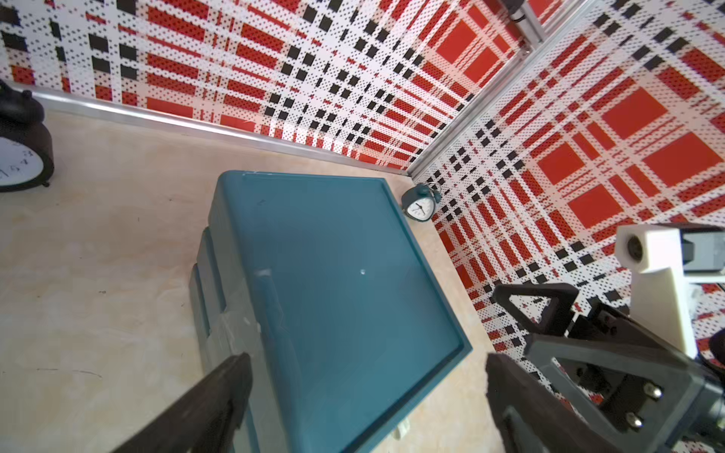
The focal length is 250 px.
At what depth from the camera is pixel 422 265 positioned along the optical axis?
0.919 feet

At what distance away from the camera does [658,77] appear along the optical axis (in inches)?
19.38

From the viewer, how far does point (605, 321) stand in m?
0.232

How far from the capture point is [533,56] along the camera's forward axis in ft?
2.059

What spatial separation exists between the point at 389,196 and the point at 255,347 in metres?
0.202

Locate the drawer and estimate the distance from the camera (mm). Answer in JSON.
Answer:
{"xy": [333, 274], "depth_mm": 205}

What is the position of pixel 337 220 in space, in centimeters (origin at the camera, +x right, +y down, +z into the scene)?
(-2.7, -0.3, 23.8)

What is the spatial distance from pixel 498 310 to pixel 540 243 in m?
0.207

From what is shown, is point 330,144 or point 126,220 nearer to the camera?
point 126,220

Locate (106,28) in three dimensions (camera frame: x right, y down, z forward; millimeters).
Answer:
(-364, -257, 356)

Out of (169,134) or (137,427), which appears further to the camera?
(169,134)

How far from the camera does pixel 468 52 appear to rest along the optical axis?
59.5cm

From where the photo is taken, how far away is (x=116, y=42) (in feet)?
1.226

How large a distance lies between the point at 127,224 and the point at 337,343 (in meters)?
0.339

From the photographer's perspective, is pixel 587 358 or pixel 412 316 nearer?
pixel 587 358

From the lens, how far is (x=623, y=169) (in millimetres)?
527

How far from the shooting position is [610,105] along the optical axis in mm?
543

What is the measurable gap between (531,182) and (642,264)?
0.529 metres
